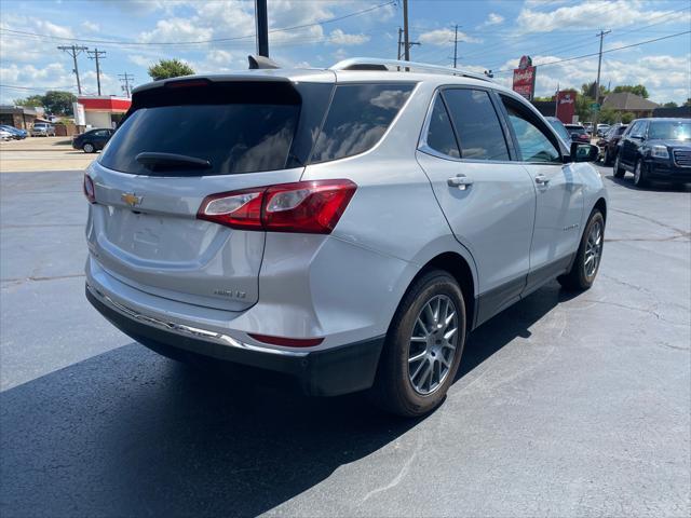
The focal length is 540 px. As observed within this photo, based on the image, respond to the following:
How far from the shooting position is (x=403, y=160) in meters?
2.75

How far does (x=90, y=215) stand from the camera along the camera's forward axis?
10.8 feet

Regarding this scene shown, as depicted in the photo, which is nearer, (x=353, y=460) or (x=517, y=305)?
(x=353, y=460)

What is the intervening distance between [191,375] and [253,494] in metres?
1.39

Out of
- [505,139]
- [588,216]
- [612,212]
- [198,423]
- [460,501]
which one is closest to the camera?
[460,501]

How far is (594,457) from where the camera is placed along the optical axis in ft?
9.21

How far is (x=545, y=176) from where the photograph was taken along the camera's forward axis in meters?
4.14

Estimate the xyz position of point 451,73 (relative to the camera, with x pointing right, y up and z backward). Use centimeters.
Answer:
(68, 119, -346)

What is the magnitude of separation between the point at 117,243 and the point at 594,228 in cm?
447

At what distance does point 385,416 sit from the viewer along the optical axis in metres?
3.18

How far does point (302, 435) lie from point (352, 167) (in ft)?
4.99

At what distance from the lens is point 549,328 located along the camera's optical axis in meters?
4.58

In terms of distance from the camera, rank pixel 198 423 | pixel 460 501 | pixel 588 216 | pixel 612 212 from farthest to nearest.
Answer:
pixel 612 212
pixel 588 216
pixel 198 423
pixel 460 501

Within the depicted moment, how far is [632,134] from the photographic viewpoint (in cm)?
1631

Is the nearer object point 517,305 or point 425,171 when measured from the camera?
point 425,171

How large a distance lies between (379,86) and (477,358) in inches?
86.0

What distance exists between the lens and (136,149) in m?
2.90

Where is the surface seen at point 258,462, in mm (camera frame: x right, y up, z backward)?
(-444, -1039, -2746)

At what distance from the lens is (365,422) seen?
3133 millimetres

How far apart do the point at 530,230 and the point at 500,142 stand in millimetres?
692

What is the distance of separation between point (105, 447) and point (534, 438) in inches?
91.7

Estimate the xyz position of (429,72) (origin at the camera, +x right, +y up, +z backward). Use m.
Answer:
(0.51, 1.14, -3.31)

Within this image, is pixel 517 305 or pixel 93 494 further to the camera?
pixel 517 305
